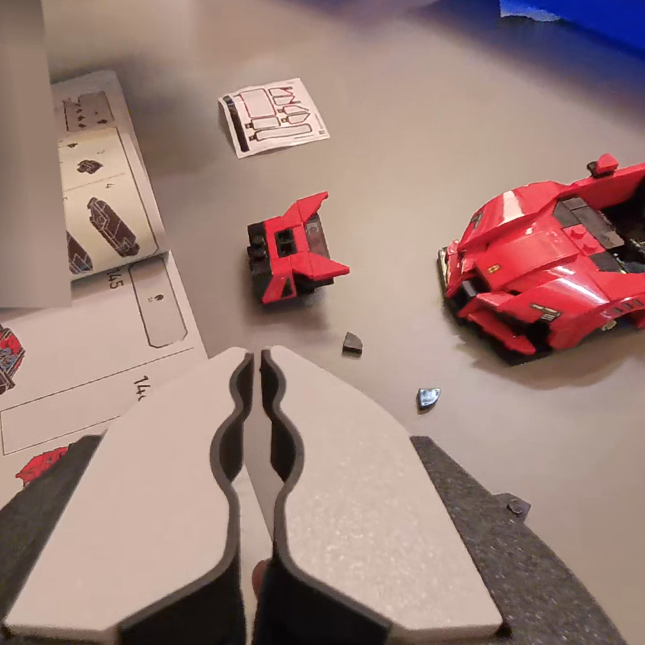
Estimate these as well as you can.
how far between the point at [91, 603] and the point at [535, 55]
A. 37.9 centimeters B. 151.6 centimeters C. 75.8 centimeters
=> A.
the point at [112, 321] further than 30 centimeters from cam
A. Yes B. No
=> B.
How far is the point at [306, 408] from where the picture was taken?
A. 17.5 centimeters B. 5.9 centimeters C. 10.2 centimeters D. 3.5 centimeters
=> C.
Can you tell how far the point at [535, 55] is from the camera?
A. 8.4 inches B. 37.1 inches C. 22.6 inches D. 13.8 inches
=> D.
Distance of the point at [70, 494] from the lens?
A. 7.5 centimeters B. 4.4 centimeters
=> A.
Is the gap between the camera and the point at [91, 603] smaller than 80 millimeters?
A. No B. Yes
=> B.
